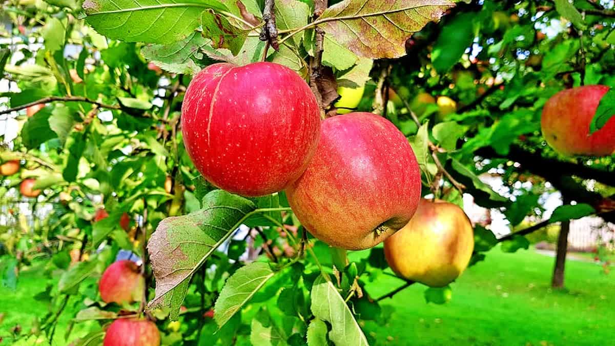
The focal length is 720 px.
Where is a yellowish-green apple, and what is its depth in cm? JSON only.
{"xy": [431, 244], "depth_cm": 58.9}
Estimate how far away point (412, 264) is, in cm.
59.4
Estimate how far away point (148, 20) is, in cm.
37.5
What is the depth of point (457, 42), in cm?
62.8
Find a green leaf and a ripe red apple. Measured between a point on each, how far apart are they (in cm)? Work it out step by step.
Green leaf: pixel (191, 244), depth ~ 41.9 cm
Ripe red apple: pixel (250, 126), depth ~ 36.5 cm
Offset in the image plane ~ 7.5 cm
Depth offset = 41.9 - 36.5 = 5.4 cm
Straight-line distance = sqrt(offset in the image plane**2 + depth offset**2) = sqrt(7.5**2 + 5.4**2) = 9.2 cm
